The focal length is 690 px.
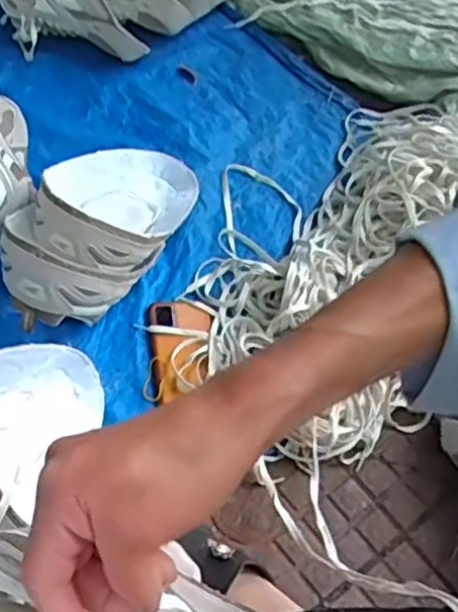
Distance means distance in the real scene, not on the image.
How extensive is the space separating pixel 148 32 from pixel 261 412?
3.063 feet

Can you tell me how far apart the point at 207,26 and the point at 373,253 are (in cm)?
49.5

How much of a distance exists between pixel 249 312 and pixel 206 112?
1.152ft

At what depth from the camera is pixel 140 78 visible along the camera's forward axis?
1047 millimetres

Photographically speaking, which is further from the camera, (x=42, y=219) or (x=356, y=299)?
(x=42, y=219)

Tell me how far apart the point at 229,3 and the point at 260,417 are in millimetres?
1030

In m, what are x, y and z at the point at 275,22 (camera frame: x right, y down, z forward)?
(0.067, -0.445, 1.145)

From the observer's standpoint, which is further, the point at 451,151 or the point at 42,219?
the point at 451,151

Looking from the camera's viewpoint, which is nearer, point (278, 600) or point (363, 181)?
point (278, 600)

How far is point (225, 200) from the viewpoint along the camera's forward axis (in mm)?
972

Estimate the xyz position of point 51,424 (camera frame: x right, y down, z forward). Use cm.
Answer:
(-18.6, 12.4, 69.5)

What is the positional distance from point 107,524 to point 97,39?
0.932m

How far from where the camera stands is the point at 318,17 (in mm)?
1126

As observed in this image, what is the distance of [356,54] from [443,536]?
0.718m

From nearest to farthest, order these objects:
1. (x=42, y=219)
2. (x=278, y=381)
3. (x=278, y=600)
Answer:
(x=278, y=381) < (x=278, y=600) < (x=42, y=219)

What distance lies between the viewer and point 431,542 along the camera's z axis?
77.3 centimetres

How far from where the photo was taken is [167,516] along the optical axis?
0.791 ft

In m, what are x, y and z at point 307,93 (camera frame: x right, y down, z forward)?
(0.115, -0.322, 1.107)

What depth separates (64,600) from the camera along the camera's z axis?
0.824ft

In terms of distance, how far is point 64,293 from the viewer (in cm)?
74.9

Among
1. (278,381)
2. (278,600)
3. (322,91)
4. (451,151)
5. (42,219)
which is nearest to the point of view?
(278,381)

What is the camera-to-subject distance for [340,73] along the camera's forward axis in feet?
3.692

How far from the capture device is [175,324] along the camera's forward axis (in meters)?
0.841
